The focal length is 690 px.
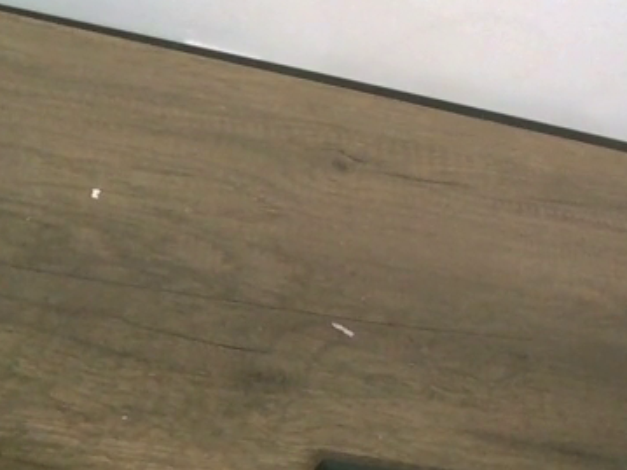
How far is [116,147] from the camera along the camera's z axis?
0.48 m

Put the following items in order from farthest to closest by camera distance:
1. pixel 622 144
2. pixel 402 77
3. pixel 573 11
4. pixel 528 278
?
pixel 622 144, pixel 402 77, pixel 573 11, pixel 528 278

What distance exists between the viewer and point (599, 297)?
1.619 ft

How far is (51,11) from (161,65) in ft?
0.37

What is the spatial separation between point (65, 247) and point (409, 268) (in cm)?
22.3

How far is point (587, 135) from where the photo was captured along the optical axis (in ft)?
2.10

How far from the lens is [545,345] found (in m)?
0.46

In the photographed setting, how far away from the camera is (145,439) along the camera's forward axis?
0.36 m

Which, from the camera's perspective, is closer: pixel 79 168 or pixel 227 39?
pixel 79 168

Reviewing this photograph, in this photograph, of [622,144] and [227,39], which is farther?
[622,144]

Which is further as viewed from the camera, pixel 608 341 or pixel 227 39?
pixel 227 39

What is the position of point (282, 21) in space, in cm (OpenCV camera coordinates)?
(-2.5, -17.4, 57.0)

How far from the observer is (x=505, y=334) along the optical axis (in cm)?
45.3

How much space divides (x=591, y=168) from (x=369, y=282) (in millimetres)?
258

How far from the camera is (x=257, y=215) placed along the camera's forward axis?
0.47m

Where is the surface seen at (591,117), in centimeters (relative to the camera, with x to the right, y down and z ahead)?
(25.9, -10.9, 63.3)

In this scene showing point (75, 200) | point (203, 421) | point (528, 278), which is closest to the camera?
point (203, 421)

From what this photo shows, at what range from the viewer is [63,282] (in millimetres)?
403

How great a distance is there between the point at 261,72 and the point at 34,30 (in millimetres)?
175

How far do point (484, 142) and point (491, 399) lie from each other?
24.1 cm

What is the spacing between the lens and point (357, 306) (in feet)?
1.44

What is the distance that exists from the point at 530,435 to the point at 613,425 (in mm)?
63

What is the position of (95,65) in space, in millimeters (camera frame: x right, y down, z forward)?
(-164, -127, 526)
